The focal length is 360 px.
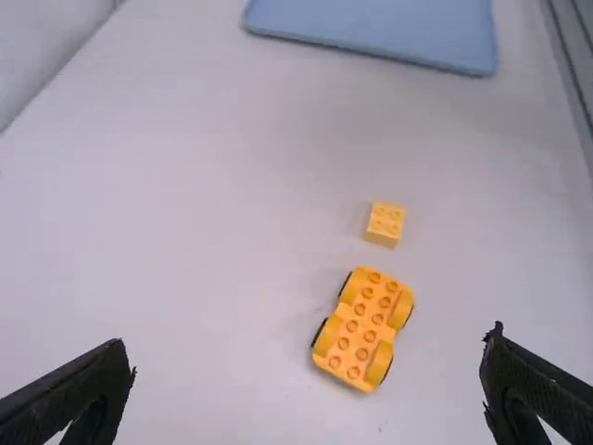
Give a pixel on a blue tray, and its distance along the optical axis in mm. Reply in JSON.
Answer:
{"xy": [370, 28], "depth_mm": 542}

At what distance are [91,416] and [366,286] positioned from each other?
0.246 meters

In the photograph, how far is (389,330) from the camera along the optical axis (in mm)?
288

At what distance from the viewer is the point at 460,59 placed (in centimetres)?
51.0

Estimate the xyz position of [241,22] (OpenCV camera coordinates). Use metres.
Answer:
(-0.095, -0.306, 0.541)

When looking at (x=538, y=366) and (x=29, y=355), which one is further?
(x=29, y=355)

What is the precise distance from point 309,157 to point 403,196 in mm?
112

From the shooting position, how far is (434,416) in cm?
27.8

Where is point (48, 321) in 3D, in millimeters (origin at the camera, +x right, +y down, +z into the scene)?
(-211, 78, 295)

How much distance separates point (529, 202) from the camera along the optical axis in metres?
0.397

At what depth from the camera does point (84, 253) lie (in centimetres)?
32.8

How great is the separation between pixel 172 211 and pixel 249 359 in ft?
0.536

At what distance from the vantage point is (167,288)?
0.316m

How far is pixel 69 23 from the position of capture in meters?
0.487

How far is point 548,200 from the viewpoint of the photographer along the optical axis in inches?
15.78

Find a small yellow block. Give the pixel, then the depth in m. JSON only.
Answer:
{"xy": [384, 225], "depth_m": 0.343}

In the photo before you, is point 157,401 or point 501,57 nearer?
point 157,401

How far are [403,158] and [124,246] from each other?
309 mm

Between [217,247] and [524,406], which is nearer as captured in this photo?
[524,406]
